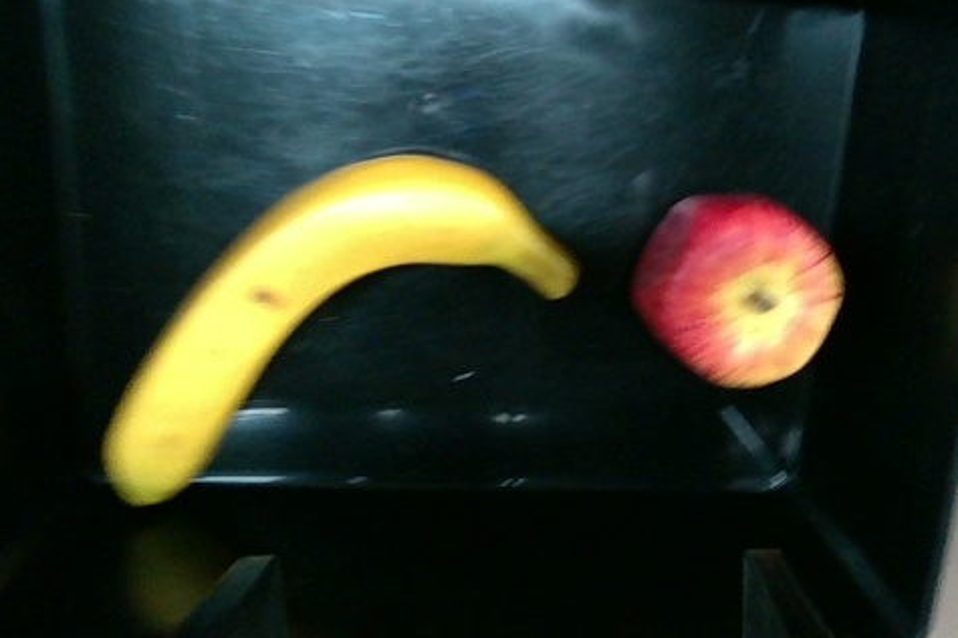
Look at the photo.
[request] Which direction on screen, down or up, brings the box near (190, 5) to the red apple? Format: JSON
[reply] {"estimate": "down"}
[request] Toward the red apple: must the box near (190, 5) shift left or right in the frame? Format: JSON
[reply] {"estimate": "right"}
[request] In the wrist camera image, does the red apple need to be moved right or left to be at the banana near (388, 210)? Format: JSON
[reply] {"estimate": "left"}
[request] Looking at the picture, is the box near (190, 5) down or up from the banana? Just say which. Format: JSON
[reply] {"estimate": "up"}
